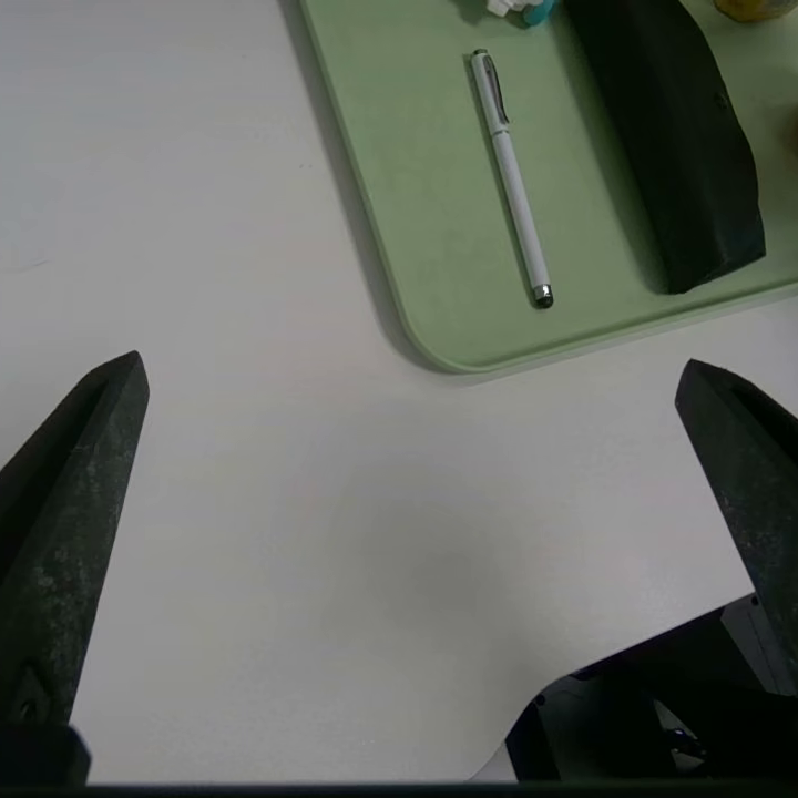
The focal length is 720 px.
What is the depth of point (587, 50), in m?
0.380
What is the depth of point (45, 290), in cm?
29.4
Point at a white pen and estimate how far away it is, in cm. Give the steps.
Location: (487, 81)
Edges: (478, 50), (547, 308)
Span in the image = √((547 − 478)² + (308 − 50)²) = 267 px
Real span ≈ 14.0 cm
Depth = focal length × real span ÷ span in the image = 720 × 14.0 ÷ 267 = 37.8 cm
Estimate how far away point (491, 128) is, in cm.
36.1
